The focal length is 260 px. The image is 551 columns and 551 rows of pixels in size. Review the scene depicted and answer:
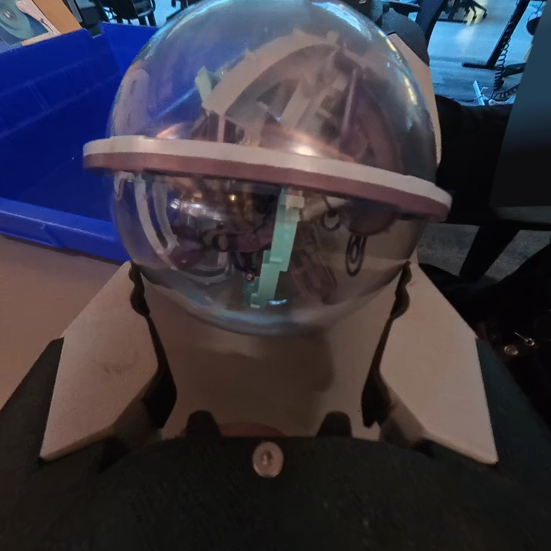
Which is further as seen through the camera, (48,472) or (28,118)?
(28,118)

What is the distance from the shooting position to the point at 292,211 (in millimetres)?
74

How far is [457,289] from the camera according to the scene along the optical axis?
401 mm

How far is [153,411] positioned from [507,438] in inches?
3.23

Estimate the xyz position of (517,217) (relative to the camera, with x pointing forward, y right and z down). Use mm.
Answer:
(368, 332, -79)

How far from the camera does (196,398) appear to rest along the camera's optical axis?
163 millimetres

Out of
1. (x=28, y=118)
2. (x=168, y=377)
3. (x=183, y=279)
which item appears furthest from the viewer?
(x=28, y=118)

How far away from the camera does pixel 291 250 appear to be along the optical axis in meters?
0.081

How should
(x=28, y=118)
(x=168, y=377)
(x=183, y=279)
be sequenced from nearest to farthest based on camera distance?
1. (x=168, y=377)
2. (x=183, y=279)
3. (x=28, y=118)

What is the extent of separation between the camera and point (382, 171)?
0.067m

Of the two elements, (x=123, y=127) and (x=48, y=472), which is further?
(x=123, y=127)

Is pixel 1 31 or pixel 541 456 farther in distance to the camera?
pixel 1 31

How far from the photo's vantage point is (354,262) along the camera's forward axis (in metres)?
0.089

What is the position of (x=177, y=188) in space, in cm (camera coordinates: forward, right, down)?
(7.7, -2.9, -2.6)

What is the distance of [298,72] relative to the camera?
0.259ft

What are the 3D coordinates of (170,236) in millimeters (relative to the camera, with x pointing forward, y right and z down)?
(86, -35, -13)

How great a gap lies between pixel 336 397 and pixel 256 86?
0.166 m

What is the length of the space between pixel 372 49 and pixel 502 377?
0.349ft

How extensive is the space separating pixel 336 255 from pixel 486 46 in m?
5.477

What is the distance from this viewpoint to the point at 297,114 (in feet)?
0.251

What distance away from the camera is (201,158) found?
6.2 centimetres

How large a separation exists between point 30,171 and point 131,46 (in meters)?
0.209

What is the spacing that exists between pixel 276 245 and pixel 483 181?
0.387m
